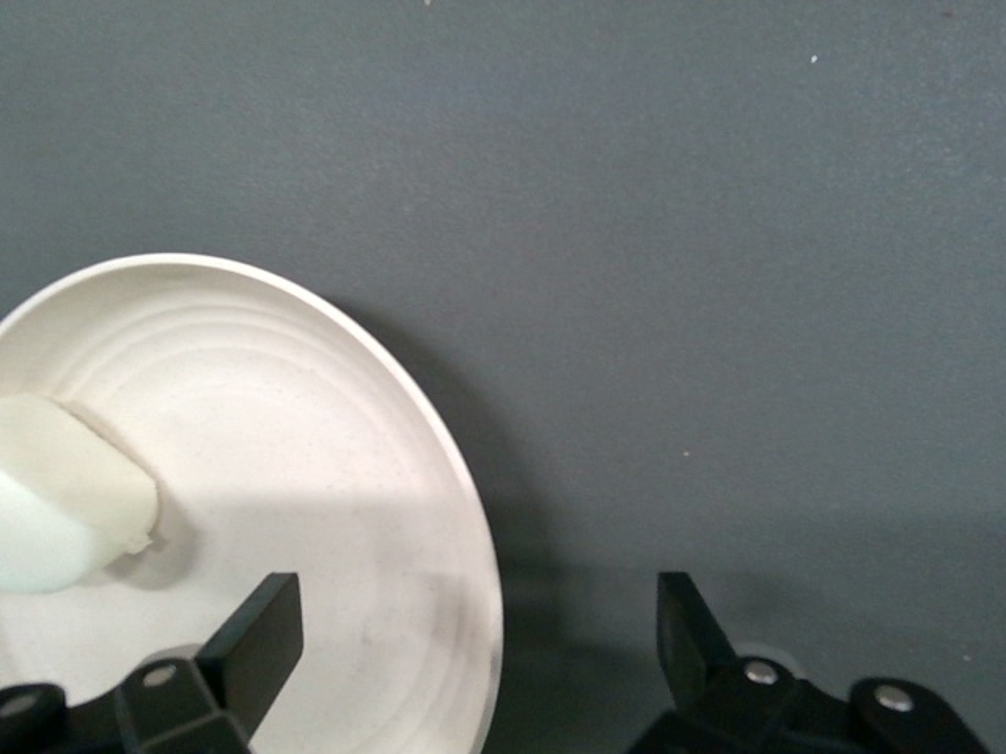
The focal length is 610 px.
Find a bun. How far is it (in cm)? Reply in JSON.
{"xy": [63, 495], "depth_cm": 17.5}
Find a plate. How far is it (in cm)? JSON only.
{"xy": [315, 456], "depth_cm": 18.9}
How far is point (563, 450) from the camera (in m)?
0.183
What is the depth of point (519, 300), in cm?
18.2
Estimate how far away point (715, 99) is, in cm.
16.8
